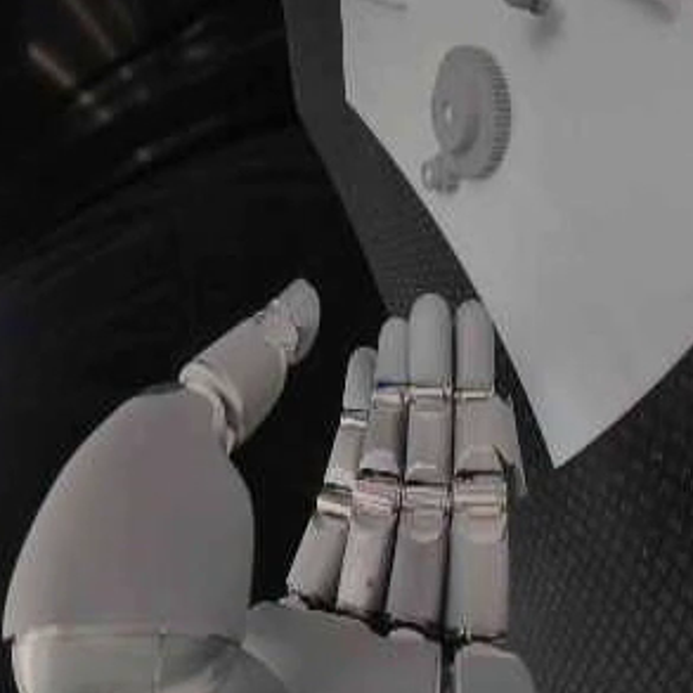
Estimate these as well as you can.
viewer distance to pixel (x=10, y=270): 35.9 inches
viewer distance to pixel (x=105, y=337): 30.4 inches
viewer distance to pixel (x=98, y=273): 34.7 inches
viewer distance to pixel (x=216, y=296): 33.0 inches
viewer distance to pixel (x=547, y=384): 6.4 inches
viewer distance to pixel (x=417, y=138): 9.4 inches
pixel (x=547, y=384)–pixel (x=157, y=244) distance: 42.5 inches
